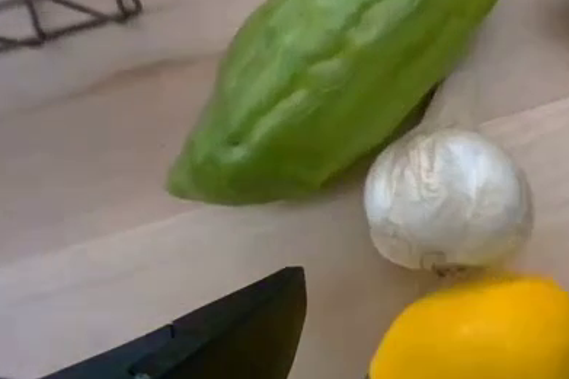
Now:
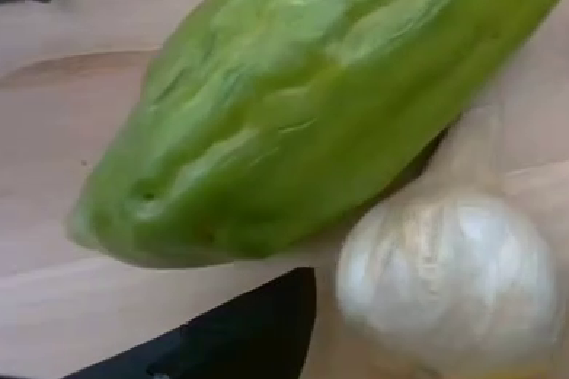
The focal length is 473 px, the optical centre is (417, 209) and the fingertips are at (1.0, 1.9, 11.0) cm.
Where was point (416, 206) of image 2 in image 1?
[417, 139]
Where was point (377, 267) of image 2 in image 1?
[393, 180]
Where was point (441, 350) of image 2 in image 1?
[442, 231]
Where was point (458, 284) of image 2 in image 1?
[449, 184]
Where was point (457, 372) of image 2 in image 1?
[455, 247]
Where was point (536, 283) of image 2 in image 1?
[505, 182]
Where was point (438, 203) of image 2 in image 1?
[432, 136]
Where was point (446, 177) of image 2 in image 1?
[437, 120]
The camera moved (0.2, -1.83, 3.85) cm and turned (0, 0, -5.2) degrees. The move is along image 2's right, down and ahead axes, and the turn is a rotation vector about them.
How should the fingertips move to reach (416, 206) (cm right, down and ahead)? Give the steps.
Match in image 1: (417, 139)
Lens distortion: small
With the camera's turn undone = (417, 139) rotated by (0, 0, 5.2) degrees = (423, 139)
Parallax in y = 139 − 206 = -67 px
Pixels from centre = 139 − 209 = -70 px
Depth = (focal length × move down − pixels from centre × move ahead) / parallax = (473 × (-1.83) − (-70) × 3.85) / (-67) = (-865.59 − (-269.5)) / (-67) = -596.09 / (-67) = 8.9 cm
Right of the camera = (x − centre x) × depth / focal length = (416 − 417) × 8.9 / 473 = 0.0 cm
Down from the camera = (y − centre y) × depth / focal length = (206 − 209) × 8.9 / 473 = -0.1 cm
From the fingertips = (right, down, depth) − fingertips = (0.0, -0.1, 8.9) − (1.0, 1.9, 11.0) = (-1.0, -2.0, -2.1) cm
Between the fingers? no
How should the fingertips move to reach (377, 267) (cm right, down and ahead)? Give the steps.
Match in image 1: (393, 180)
Lens distortion: small
With the camera's turn undone = (393, 180) rotated by (0, 0, 5.2) degrees = (396, 178)
Parallax in y = 178 − 267 = -89 px
Pixels from centre = 178 − 209 = -31 px
Depth = (focal length × move down − pixels from centre × move ahead) / parallax = (473 × (-1.83) − (-31) × 3.85) / (-89) = (-865.59 − (-119.35)) / (-89) = -746.24 / (-89) = 8.4 cm
Right of the camera = (x − centre x) × depth / focal length = (377 − 417) × 8.4 / 473 = -0.7 cm
Down from the camera = (y − centre y) × depth / focal length = (267 − 209) × 8.4 / 473 = 1.0 cm
From the fingertips = (right, down, depth) − fingertips = (-0.7, 1.0, 8.4) − (1.0, 1.9, 11.0) = (-1.7, -0.9, -2.6) cm
Between the fingers? maybe
